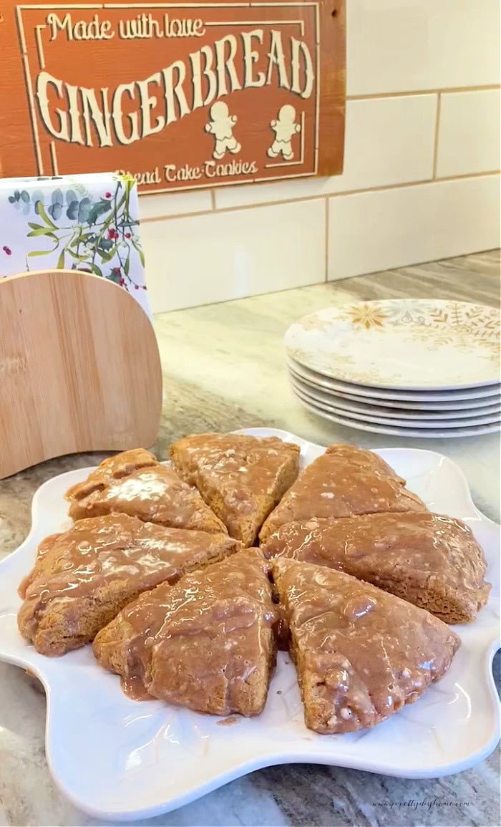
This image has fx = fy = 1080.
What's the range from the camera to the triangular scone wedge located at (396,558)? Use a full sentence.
Measured from the camera, the triangular scone wedge located at (396,558) is 55.0cm away.
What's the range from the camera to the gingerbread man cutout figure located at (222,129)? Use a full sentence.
Measured from the camera, the gingerbread man cutout figure located at (222,129) is 85.9cm away.
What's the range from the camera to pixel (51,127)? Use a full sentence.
Measured from the camera, pixel (51,127) is 79.1cm away.
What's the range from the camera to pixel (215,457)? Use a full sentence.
Measured from the camera, pixel (215,457) is 63.0cm away.
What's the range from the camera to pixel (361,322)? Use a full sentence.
Measured from the camera, pixel (361,322) is 79.2cm away.
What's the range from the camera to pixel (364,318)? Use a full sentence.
Measured from the camera, pixel (364,318) is 79.5cm away.
